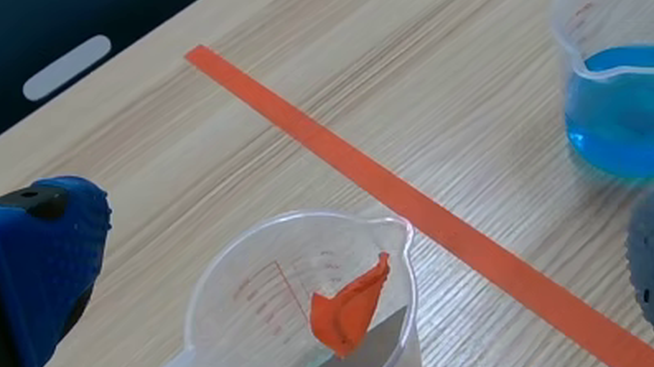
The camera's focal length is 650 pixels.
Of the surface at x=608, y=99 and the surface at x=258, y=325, the surface at x=608, y=99 is higher.
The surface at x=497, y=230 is 0 mm above the table.
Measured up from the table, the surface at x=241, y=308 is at 54 mm.
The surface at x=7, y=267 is 231 mm above the table.
